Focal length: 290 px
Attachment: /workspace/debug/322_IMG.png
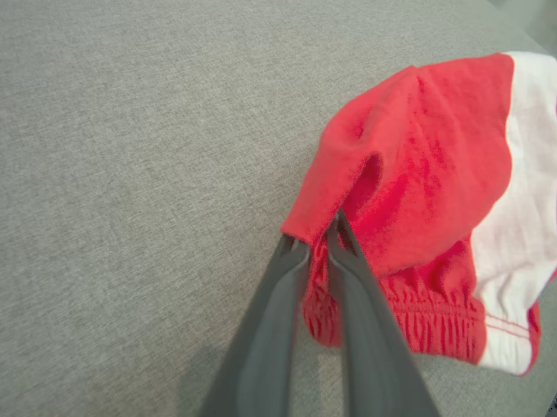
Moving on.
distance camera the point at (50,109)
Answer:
Roughly 160 millimetres.
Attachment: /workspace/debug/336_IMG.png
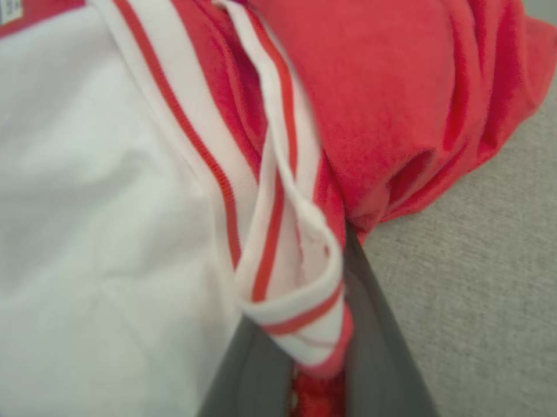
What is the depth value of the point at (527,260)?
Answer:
Roughly 96 millimetres.
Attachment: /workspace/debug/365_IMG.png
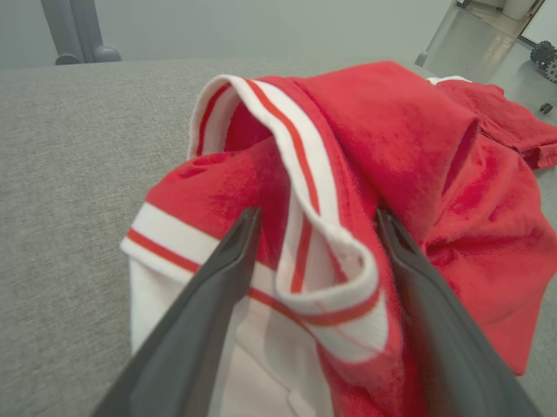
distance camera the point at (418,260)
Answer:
Roughly 78 millimetres.
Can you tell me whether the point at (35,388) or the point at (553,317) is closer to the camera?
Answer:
The point at (35,388).
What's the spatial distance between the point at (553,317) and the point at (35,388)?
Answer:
Roughly 283 millimetres.
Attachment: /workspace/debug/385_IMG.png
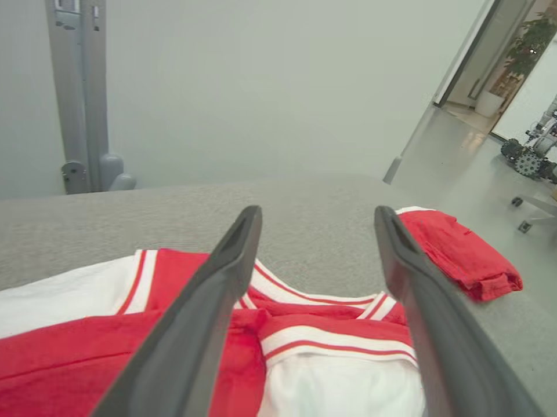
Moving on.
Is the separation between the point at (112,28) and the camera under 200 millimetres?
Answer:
No.
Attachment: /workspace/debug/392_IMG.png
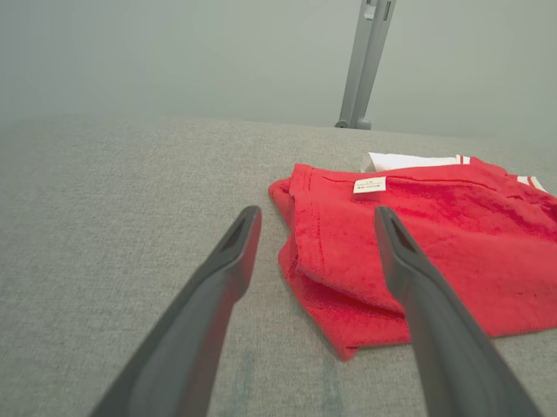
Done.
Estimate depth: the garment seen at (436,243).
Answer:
Roughly 200 millimetres.
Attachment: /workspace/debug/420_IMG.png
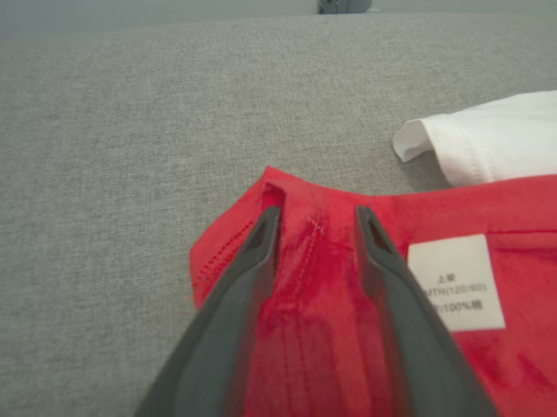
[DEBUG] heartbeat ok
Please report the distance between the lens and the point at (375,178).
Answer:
Roughly 129 millimetres.
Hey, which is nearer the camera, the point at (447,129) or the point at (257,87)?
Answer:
The point at (447,129).
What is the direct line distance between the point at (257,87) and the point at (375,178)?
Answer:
Roughly 82 millimetres.
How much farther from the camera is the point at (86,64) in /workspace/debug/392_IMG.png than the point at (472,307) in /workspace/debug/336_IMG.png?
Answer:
482 millimetres.
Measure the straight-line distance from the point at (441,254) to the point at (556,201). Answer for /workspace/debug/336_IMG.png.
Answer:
Roughly 65 millimetres.
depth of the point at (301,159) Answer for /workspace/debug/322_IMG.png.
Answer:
Roughly 176 millimetres.
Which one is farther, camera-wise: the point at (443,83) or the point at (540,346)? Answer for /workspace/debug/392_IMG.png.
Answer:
The point at (443,83).
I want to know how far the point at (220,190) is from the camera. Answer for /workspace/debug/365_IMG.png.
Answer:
Roughly 109 millimetres.
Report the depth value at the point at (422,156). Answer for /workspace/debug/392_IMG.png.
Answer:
Roughly 333 millimetres.
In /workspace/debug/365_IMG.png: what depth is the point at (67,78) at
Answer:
Roughly 208 millimetres.
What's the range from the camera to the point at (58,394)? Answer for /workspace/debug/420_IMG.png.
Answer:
Roughly 100 millimetres.
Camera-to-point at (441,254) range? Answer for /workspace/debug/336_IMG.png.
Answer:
Roughly 97 millimetres.
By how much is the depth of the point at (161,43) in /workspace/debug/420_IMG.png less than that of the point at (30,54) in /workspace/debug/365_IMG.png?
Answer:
256 millimetres.
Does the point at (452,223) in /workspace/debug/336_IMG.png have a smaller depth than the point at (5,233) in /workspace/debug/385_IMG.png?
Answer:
Yes.
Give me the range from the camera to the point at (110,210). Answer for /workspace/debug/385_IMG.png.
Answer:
Roughly 274 millimetres.
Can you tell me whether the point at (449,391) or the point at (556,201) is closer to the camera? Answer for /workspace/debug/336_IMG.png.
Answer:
The point at (449,391).
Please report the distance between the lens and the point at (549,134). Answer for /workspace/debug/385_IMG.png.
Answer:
Roughly 1954 millimetres.
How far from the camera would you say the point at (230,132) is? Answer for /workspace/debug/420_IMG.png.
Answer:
Roughly 142 millimetres.
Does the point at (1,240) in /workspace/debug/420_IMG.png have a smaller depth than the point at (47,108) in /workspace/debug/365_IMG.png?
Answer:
Yes.
